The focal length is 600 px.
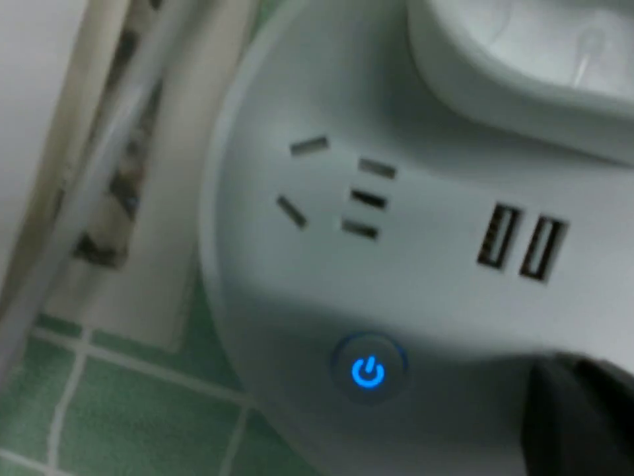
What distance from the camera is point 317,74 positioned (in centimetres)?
11.8

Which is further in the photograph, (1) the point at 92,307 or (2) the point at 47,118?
(1) the point at 92,307

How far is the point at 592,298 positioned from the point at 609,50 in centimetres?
4.8

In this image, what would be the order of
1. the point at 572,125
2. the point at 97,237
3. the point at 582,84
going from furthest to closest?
the point at 97,237 > the point at 582,84 > the point at 572,125

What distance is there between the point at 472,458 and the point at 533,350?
0.028 m

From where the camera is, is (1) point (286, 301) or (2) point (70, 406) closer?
(1) point (286, 301)

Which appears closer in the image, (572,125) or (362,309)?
(572,125)

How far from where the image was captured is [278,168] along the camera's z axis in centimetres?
12.3

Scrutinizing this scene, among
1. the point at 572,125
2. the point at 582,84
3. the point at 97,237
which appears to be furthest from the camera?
the point at 97,237

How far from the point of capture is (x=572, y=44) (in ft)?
0.371

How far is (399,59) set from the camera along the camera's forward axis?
0.115 metres

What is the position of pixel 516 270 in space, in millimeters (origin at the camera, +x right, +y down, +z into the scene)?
(40, 7, 118)

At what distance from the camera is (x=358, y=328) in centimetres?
12.5

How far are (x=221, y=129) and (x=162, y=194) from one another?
3.6 cm

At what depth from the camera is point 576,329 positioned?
0.389 ft

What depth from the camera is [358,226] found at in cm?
12.2

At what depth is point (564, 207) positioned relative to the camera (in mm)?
115

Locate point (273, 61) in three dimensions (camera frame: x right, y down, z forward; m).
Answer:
(-0.009, -0.035, 0.120)

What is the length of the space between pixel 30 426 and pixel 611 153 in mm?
165

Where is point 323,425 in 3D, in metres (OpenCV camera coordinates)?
(0.002, 0.041, 0.131)

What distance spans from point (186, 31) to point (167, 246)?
0.173 ft

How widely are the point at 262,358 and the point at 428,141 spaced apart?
0.191 ft

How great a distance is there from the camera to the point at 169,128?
151mm
